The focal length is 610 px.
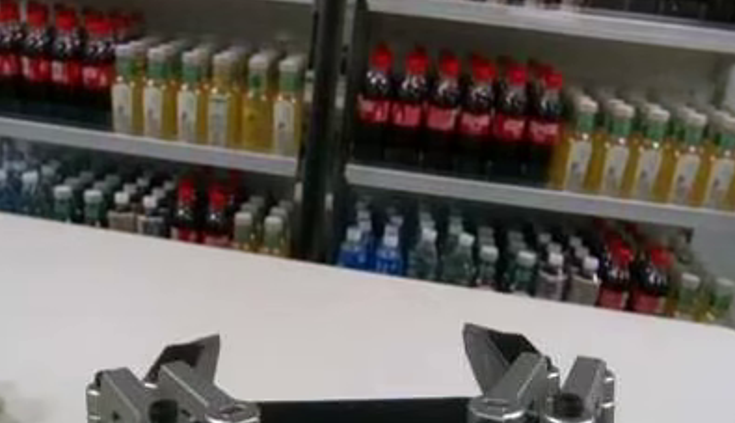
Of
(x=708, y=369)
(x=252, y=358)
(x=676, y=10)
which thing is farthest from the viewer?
(x=676, y=10)

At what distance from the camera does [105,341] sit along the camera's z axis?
44.2cm

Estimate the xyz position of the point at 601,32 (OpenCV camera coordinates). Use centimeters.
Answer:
(45.6, -34.9, 121.5)

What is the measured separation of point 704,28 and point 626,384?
0.98m

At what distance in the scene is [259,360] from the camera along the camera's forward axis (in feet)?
1.49

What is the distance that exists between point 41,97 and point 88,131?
146mm

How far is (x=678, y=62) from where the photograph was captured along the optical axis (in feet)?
5.16

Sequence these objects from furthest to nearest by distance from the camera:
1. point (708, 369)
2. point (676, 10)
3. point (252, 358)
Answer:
point (676, 10)
point (708, 369)
point (252, 358)

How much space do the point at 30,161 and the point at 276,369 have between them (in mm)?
1287

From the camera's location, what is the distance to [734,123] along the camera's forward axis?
1.28 metres

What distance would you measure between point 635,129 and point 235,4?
98.9 cm

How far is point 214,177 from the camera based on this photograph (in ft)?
4.98

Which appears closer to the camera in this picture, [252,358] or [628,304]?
[252,358]

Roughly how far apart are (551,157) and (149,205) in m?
0.90

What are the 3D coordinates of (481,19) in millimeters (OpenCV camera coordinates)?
(225, -383, 1230)

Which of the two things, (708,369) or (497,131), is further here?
(497,131)

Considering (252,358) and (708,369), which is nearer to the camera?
(252,358)

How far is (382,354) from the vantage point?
0.49 m

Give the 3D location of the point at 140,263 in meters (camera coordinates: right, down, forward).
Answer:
(-0.218, 0.050, 0.571)

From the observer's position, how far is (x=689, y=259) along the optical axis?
1444 millimetres

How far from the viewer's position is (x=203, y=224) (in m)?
1.38

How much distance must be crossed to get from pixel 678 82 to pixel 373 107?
0.84 meters

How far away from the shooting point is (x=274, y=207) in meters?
1.50
